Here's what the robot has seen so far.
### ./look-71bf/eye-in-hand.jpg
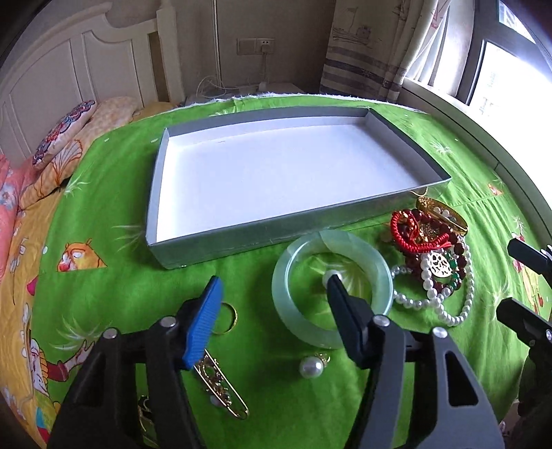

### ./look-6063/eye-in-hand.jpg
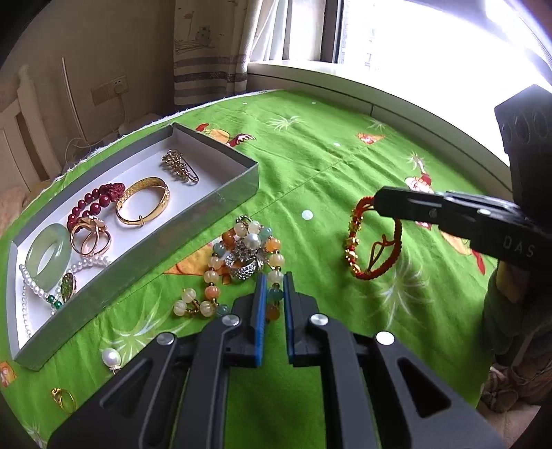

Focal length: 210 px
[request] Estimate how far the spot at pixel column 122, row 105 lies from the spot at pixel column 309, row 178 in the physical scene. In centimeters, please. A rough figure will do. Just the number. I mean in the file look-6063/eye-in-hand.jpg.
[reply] 100
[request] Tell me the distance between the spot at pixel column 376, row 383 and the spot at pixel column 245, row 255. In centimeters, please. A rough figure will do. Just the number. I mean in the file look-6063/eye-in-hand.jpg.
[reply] 11
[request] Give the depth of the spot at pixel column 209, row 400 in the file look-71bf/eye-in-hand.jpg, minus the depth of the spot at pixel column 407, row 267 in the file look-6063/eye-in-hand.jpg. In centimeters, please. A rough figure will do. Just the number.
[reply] -6
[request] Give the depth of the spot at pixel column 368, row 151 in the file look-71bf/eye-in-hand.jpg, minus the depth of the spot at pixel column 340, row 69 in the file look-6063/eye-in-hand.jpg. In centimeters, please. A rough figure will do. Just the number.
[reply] -27
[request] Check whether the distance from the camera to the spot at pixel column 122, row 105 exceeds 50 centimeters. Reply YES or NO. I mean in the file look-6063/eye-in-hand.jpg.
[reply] YES
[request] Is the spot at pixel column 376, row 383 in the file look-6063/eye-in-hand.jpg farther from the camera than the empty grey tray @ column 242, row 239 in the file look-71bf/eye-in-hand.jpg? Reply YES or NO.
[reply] NO
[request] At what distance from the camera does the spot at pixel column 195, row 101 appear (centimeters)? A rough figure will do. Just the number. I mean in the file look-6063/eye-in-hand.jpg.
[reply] 64
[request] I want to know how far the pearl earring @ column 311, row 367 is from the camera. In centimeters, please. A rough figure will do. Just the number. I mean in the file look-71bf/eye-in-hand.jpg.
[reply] 10
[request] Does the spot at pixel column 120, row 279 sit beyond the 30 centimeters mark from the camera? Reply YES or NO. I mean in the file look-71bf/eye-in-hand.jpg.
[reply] NO
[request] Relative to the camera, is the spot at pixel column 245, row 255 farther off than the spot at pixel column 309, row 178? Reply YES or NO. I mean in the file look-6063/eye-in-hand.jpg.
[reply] NO
